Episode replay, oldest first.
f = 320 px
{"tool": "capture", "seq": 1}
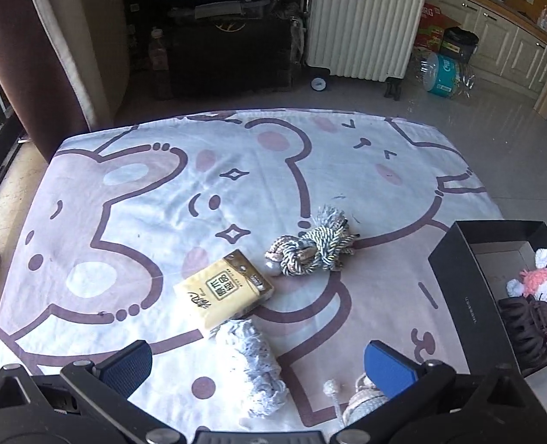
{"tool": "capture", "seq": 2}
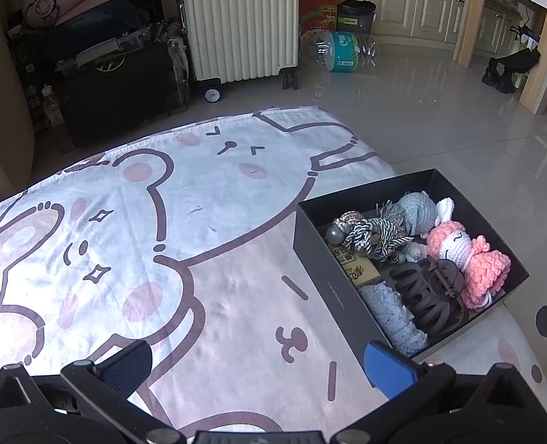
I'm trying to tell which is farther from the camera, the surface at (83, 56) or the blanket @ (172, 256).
the surface at (83, 56)

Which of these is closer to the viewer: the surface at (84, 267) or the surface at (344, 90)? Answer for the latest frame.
the surface at (84, 267)

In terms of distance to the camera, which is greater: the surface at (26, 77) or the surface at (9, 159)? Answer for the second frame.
the surface at (26, 77)

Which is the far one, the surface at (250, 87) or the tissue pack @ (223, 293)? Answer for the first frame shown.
the surface at (250, 87)

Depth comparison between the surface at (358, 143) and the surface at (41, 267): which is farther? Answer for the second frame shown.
the surface at (358, 143)

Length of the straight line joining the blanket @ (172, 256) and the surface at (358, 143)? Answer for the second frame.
34.6 centimeters

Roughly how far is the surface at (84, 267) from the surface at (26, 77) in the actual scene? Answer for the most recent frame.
98.8 centimeters

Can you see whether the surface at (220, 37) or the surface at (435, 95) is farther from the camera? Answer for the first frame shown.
the surface at (435, 95)

